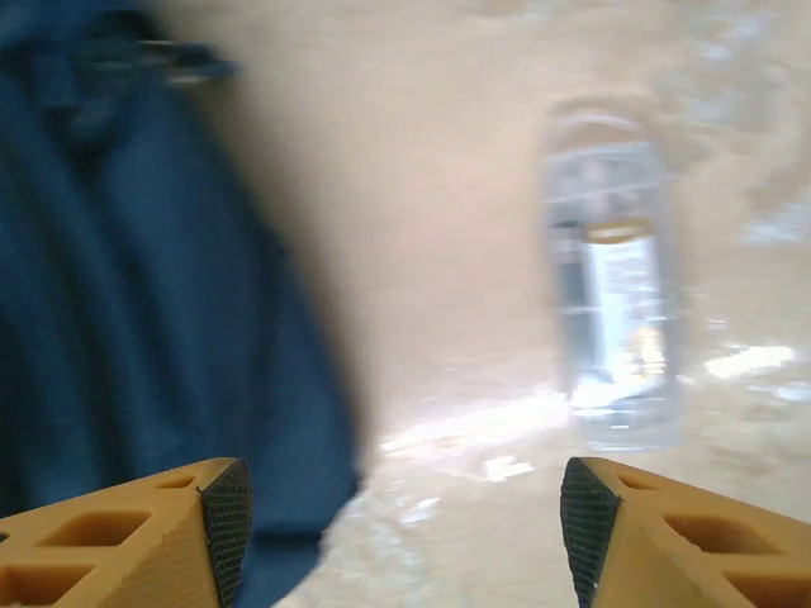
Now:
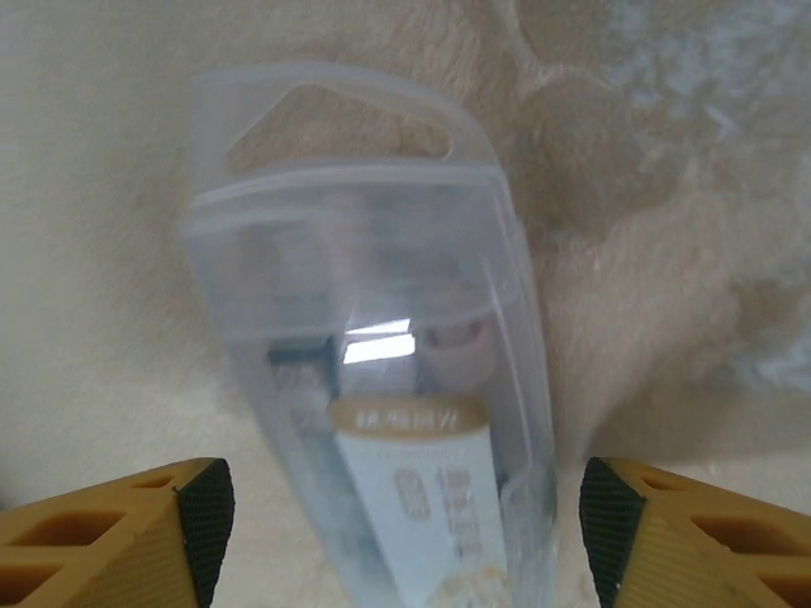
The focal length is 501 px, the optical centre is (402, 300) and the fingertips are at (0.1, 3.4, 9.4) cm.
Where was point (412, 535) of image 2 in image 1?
[611, 301]
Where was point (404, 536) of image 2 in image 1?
[608, 301]
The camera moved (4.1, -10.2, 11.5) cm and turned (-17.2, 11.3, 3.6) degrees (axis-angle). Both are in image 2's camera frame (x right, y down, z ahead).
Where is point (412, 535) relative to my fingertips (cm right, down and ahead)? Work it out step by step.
Same point in image 1: (611, 301)
Lens distortion: small
Without the rotation = (611, 301) rotated by (17.2, -11.3, -3.6) degrees = (504, 140)
Parallax in y = 140 − 535 = -395 px
Pixels from centre = 140 − 300 = -160 px
Depth = (focal length × move down − pixels from centre × move ahead) ÷ parallax = (501 × (-10.2) − (-160) × 11.5) ÷ (-395) = (-5110.2 − (-1840)) ÷ (-395) = -3270.2 ÷ (-395) = 8.3 cm
Right of the camera = (x − centre x) × depth ÷ focal length = (412 − 402) × 8.3 ÷ 501 = 0.2 cm
Down from the camera = (y − centre y) × depth ÷ focal length = (535 − 300) × 8.3 ÷ 501 = 3.9 cm
Offset = (right, down, depth) − fingertips = (0.2, 3.9, 8.3) − (0.1, 3.4, 9.4) = (0.1, 0.5, -1.1) cm
Between the fingers? yes
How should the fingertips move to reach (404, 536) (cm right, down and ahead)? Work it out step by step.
Same point in image 1: (608, 301)
Lens distortion: small
Without the rotation = (608, 301) rotated by (17.2, -11.3, -3.6) degrees = (501, 140)
Parallax in y = 140 − 536 = -396 px
Pixels from centre = 140 − 300 = -160 px
Depth = (focal length × move down − pixels from centre × move ahead) ÷ parallax = (501 × (-10.2) − (-160) × 11.5) ÷ (-396) = (-5110.2 − (-1840)) ÷ (-396) = -3270.2 ÷ (-396) = 8.3 cm
Right of the camera = (x − centre x) × depth ÷ focal length = (404 − 402) × 8.3 ÷ 501 = 0.0 cm
Down from the camera = (y − centre y) × depth ÷ focal length = (536 − 300) × 8.3 ÷ 501 = 3.9 cm
Offset = (right, down, depth) − fingertips = (0.0, 3.9, 8.3) − (0.1, 3.4, 9.4) = (-0.1, 0.5, -1.1) cm
Between the fingers? yes
